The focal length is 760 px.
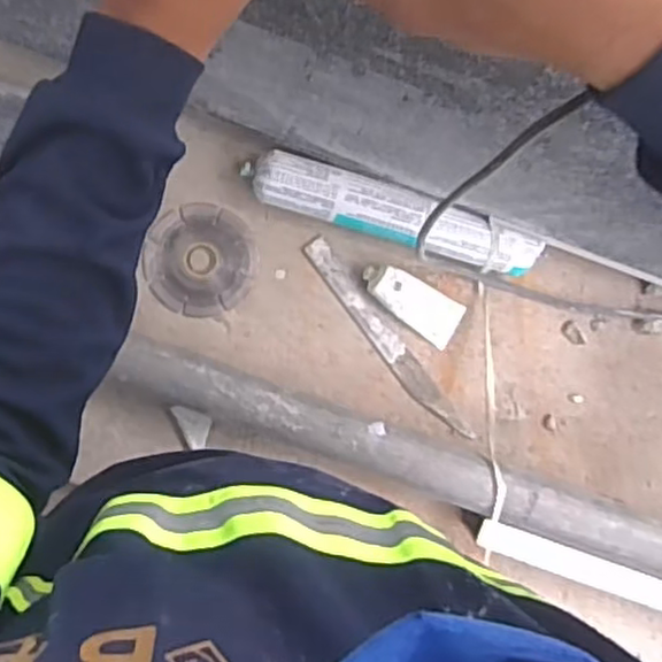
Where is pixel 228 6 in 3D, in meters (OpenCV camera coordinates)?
(-0.046, -0.145, 0.325)

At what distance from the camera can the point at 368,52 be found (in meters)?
0.580

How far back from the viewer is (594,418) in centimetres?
77.1

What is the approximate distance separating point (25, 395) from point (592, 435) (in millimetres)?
579

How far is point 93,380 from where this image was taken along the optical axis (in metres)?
0.372

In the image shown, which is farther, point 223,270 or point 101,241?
point 223,270

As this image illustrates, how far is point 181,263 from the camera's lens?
0.700 metres

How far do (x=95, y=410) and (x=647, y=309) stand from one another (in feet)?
1.721

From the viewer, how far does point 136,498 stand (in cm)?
36.5

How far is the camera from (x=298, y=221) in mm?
722

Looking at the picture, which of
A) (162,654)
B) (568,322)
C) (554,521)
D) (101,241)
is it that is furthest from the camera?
(568,322)

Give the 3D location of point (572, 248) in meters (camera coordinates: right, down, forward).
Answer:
(0.216, -0.078, 0.741)

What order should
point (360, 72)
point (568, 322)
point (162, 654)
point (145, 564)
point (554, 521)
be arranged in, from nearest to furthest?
point (162, 654) < point (145, 564) < point (360, 72) < point (554, 521) < point (568, 322)

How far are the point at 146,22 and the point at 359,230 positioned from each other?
423 mm

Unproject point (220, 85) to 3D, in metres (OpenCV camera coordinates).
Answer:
(-0.096, -0.214, 0.639)

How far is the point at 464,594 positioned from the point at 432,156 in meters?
0.437

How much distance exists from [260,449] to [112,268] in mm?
385

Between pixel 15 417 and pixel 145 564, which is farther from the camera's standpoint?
pixel 15 417

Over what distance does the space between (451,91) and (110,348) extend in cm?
36.2

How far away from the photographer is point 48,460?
14.01 inches

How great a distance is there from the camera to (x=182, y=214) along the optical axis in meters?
0.702

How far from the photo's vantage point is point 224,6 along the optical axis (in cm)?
32.3

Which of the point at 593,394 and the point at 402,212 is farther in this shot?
the point at 593,394
